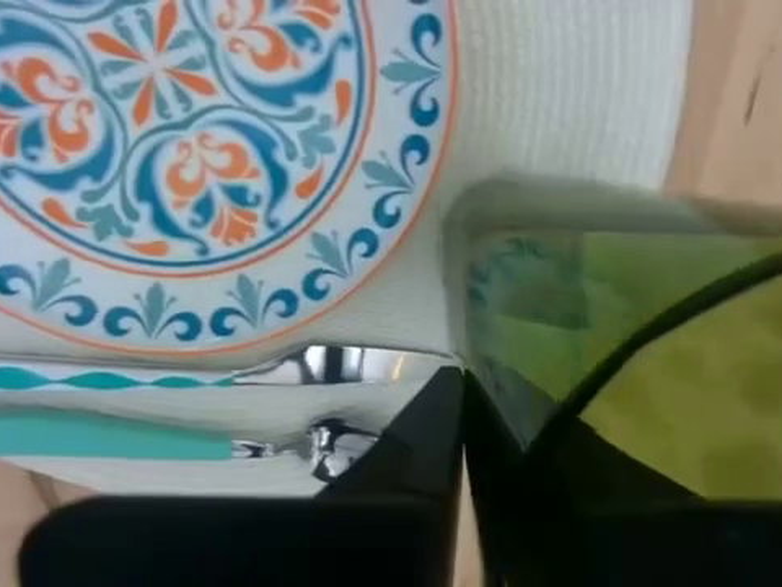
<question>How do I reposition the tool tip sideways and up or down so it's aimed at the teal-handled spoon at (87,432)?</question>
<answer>Left: 149 mm, down: 74 mm</answer>
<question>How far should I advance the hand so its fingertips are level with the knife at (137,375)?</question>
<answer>Around 91 mm</answer>
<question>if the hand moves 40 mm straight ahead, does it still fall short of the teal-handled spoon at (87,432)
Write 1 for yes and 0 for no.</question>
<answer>1</answer>
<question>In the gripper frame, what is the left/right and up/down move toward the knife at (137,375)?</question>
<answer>Left: 124 mm, down: 48 mm</answer>
